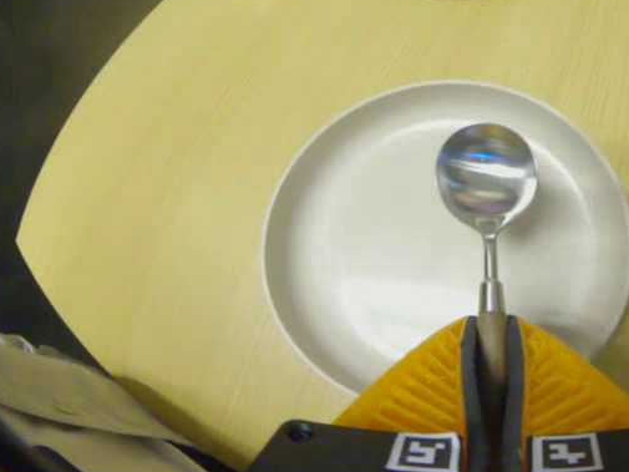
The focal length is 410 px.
Estimate how far from the lens the yellow table at pixel (167, 181) is. I need it in cm. No need to be exact.
The yellow table at pixel (167, 181) sits about 37cm away.
From where this photo was taken, how far away is the spot at (461, 387) in cm? No need to be exact.
Roughly 10cm from the viewpoint.
What's the range from the camera to the spot at (335, 338) in cm? No need to be exact.
24cm.
Tell me the distance from the viewpoint to the white plate at pixel (341, 232). I need it in cm. No need to be exact.
Maybe 26cm.
The spoon at pixel (487, 201) is how far from the camera in cm? No need to be exact.
It's 15cm away.
Tell me if the spot at (623, 206) is farther away than the spot at (267, 396). True or false?
false
Report the point-to-point distance between the white plate at pixel (341, 232) and the yellow table at pixel (167, 181). I need it in cm. No need to be exact.
I'd say 20cm.
I want the one farther from the camera, the spot at (285, 57) or the spot at (444, 30).
The spot at (285, 57).
